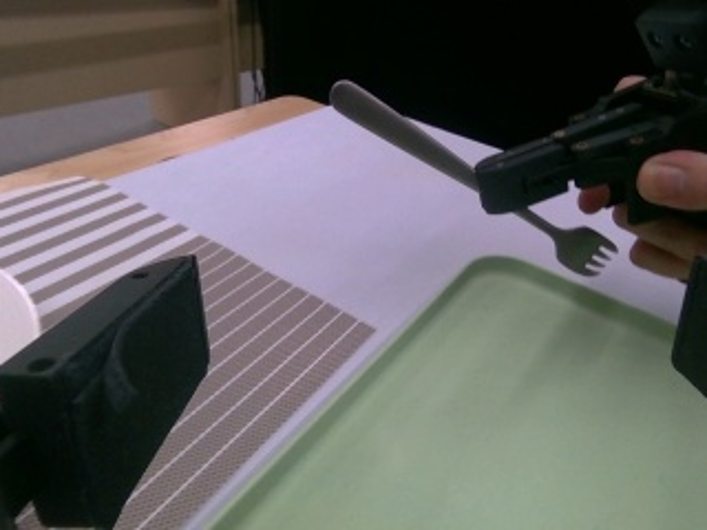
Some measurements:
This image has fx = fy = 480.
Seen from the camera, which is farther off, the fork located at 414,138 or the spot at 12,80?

The spot at 12,80

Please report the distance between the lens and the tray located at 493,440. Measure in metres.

Roughly 0.227 metres

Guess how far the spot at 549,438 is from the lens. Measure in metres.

Roughly 0.230 metres

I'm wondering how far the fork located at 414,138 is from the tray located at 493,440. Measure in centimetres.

Roughly 14.8 centimetres

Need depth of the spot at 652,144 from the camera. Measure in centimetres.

Roughly 19.1 centimetres

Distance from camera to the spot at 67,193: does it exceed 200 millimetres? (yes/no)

Yes

